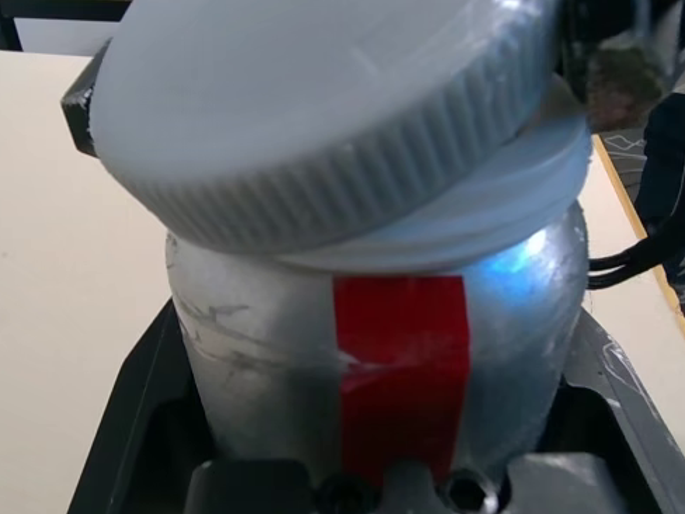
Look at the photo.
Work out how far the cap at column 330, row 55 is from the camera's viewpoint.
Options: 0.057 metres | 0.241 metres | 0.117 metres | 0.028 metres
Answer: 0.057 metres
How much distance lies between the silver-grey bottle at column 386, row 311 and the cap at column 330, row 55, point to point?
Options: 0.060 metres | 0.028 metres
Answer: 0.028 metres
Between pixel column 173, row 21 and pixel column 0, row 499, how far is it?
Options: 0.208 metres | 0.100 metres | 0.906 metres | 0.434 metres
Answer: 0.208 metres
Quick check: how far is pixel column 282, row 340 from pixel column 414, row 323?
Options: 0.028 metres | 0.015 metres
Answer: 0.015 metres
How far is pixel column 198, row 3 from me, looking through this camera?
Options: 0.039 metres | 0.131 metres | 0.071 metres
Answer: 0.071 metres
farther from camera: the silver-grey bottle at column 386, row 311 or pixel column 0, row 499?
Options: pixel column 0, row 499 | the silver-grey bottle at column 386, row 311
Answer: pixel column 0, row 499
